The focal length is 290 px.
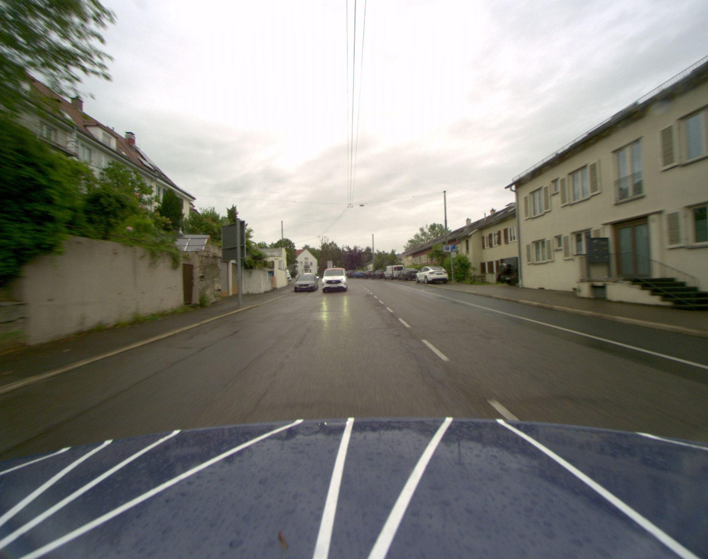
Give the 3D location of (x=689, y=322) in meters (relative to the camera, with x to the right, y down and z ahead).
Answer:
(8.59, 1.09, 7.53)

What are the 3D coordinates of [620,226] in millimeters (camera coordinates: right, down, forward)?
(10337, -2066, 11294)

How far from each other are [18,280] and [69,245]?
130 cm

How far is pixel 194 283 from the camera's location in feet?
44.7

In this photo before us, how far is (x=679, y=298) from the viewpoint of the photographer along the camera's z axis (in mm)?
8729

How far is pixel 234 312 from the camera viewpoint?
42.3 ft

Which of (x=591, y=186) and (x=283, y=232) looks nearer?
(x=591, y=186)

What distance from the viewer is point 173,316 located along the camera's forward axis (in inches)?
460

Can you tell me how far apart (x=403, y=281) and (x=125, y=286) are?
29090 millimetres

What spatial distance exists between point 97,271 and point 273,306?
824 cm

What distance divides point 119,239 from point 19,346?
4436 millimetres

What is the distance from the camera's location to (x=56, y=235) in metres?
6.82

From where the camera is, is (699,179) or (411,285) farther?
(411,285)

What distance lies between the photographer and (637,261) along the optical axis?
10.8 m

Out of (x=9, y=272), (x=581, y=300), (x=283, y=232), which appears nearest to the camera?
(x=9, y=272)

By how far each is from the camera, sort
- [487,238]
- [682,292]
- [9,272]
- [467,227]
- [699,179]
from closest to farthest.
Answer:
[9,272] < [699,179] < [682,292] < [487,238] < [467,227]

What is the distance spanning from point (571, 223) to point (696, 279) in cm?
550

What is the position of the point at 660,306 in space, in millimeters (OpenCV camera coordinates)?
(9149, 790, 8761)

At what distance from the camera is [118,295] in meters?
9.02

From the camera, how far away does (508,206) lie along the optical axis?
29.0m

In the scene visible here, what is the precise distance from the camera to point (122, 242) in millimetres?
9710

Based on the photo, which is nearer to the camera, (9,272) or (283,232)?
(9,272)

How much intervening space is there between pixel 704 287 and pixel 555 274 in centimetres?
625
